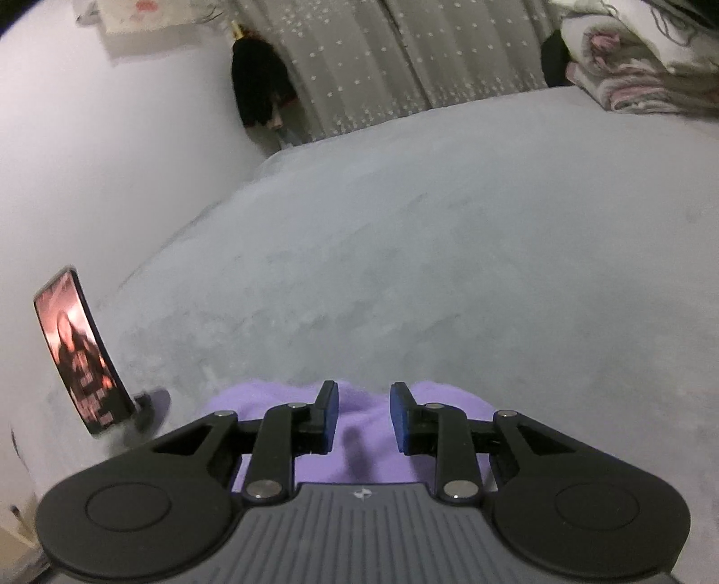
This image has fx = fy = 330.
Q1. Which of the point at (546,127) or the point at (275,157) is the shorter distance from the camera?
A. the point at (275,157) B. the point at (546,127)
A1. B. the point at (546,127)

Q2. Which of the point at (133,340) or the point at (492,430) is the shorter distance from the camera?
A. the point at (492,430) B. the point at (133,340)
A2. A. the point at (492,430)

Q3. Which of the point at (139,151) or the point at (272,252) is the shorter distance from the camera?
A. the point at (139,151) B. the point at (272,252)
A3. B. the point at (272,252)

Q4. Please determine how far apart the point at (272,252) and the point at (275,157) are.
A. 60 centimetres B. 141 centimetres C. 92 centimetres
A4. B. 141 centimetres

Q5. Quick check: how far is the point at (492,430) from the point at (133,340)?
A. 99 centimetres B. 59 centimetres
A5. B. 59 centimetres

